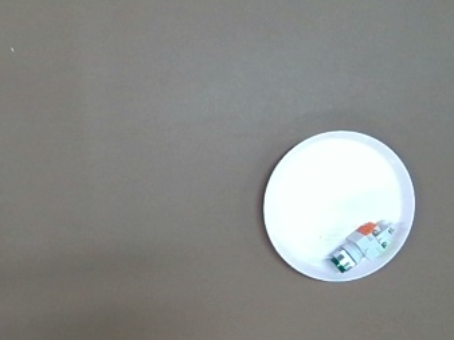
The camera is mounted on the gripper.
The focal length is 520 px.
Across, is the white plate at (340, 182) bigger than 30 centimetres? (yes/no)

No.

